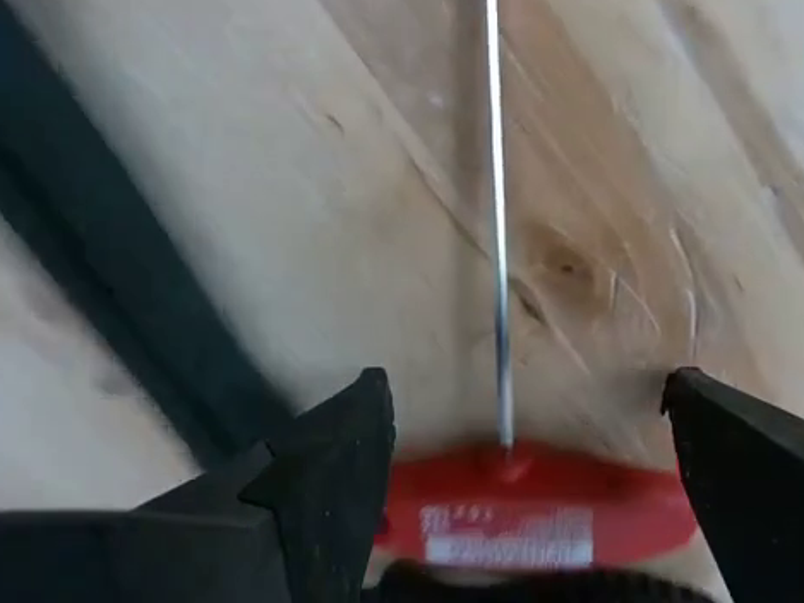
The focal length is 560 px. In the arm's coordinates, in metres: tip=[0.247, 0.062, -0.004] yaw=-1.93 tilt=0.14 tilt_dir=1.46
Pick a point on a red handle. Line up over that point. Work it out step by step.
Red handle: at (539, 507)
Where the gripper would land: (535, 373)
Error right in the picture: about 0.003 m
Error up in the picture: about -0.028 m
Picture right, in the arm's axes = (cos(yaw), sin(yaw)) = (cos(-1.93), sin(-1.93)) = (-0.352, -0.936)
Picture up, in the arm's axes = (-sin(yaw), cos(yaw)) = (0.936, -0.352)
Move = error right * picture right + error up * picture up = 0.003 * (-0.352, -0.936) + (-0.028) * (0.936, -0.352) = (-0.027, 0.007) m
New position = tip + move = (0.247, 0.062) + (-0.027, 0.007) = (0.220, 0.069) m
Distance to move = sqrt((-0.027)^2 + 0.007^2) = 0.028 m
Lined up before the move (within 0.02 m)? 0.028 >= 0.02, so no
